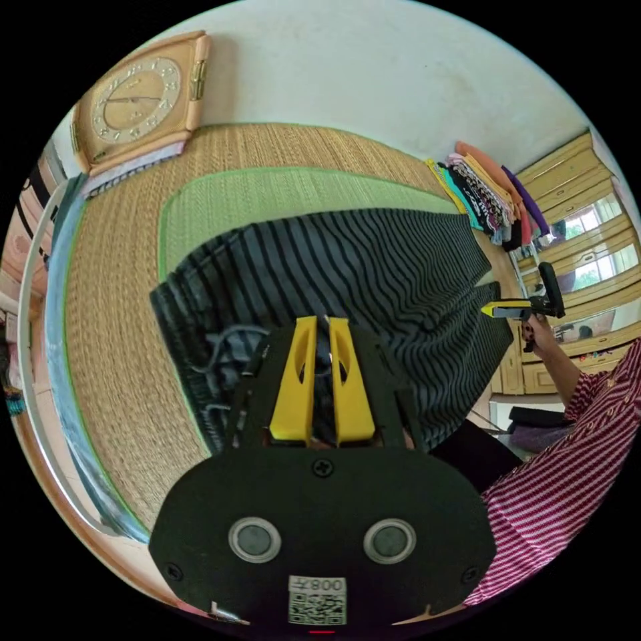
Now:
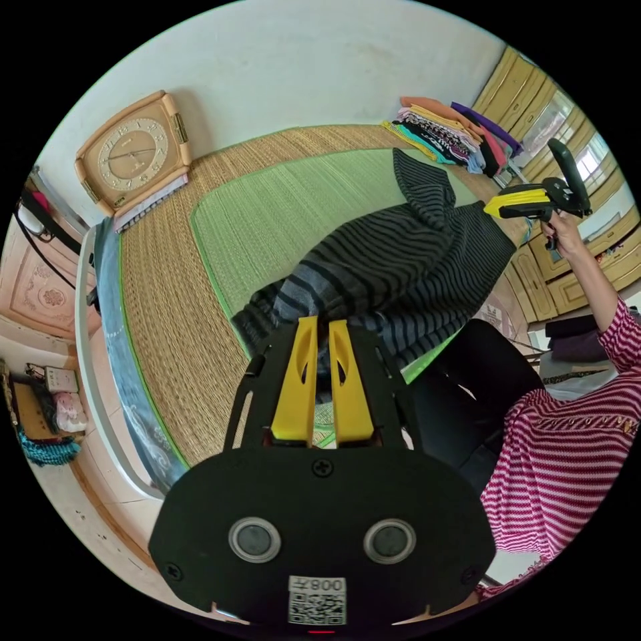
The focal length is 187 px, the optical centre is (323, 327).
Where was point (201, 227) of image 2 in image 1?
[171, 227]
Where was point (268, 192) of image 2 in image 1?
[275, 203]
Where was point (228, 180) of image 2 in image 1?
[230, 167]
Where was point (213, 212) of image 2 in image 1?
[193, 209]
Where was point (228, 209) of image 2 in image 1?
[214, 211]
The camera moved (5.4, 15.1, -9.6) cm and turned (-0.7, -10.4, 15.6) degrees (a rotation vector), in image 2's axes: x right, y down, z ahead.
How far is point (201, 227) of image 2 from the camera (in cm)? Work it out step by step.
In image 1: (171, 227)
Lens distortion: too large to triangulate
Depth by eye ≈ 38.3 cm
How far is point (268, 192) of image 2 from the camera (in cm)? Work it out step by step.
In image 1: (275, 203)
Lens distortion: too large to triangulate
Depth by eye ≈ 42.8 cm
